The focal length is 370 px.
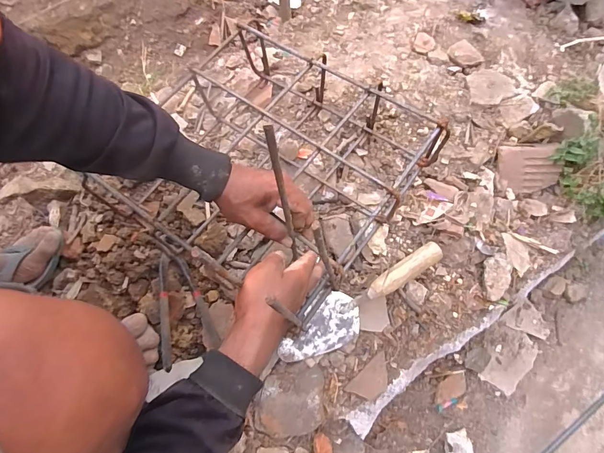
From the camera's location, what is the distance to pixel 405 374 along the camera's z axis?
627 millimetres

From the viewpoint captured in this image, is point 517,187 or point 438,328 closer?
point 438,328

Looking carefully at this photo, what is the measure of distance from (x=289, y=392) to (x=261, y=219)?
0.971 ft

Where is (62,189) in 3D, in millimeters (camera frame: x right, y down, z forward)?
(-455, -69, 697)

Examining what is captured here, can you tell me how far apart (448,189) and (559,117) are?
10.72 inches

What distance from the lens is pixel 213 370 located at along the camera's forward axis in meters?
0.321

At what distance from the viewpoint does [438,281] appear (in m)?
0.642

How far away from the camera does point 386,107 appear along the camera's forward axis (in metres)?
0.708

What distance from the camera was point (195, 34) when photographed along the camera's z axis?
1130 millimetres

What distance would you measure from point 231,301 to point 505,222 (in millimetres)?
522

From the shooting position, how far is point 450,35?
0.783 metres

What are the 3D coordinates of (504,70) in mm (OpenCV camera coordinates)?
(420, -324, 764)

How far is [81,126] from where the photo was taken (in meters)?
0.354

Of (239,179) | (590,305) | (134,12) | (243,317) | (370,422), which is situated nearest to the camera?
(243,317)

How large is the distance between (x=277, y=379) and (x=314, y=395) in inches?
2.47

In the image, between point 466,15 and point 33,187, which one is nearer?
point 33,187

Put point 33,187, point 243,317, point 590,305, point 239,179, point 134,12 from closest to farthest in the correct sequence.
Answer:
point 243,317, point 239,179, point 33,187, point 590,305, point 134,12

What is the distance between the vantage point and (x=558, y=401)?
694mm

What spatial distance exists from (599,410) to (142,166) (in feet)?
2.898

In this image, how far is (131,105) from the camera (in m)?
0.390

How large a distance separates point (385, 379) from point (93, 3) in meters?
1.193

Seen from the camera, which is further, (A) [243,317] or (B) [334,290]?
(B) [334,290]

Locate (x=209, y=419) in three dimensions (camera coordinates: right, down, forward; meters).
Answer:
(-0.075, 0.155, 0.295)
